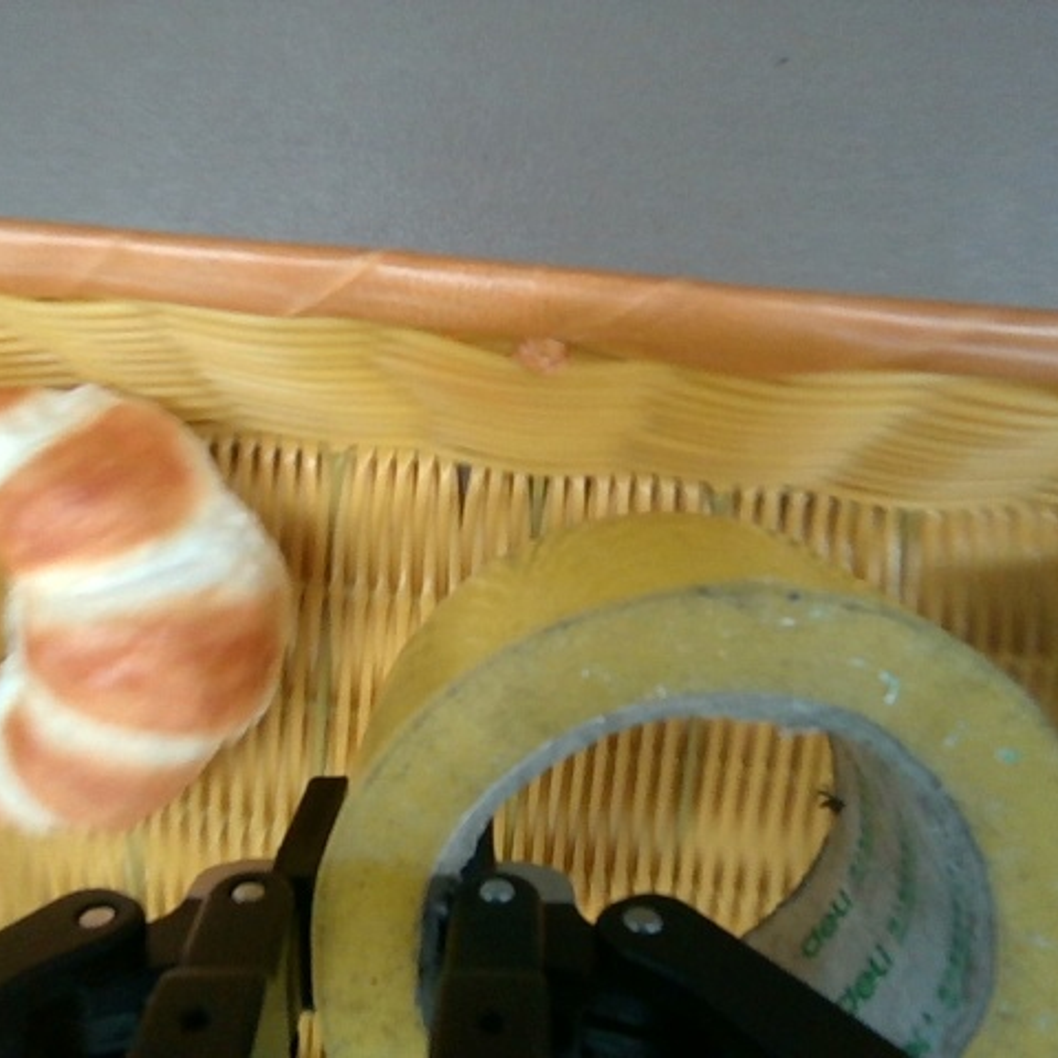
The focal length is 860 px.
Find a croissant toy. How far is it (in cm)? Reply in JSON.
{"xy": [148, 600], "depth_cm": 16.2}
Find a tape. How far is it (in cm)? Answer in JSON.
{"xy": [953, 915], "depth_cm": 12.1}
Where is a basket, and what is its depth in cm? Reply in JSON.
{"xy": [413, 413], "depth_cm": 17.9}
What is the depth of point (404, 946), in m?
0.118
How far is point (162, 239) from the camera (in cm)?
13.5
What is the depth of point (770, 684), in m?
0.105
